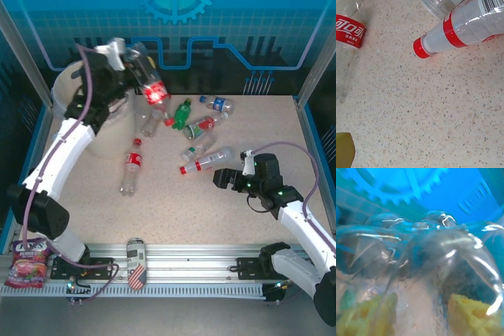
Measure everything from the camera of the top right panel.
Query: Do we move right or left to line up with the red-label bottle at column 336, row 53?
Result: Hmm, left.
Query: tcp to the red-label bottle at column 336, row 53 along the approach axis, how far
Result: Roughly 0.258 metres ahead of the tips.
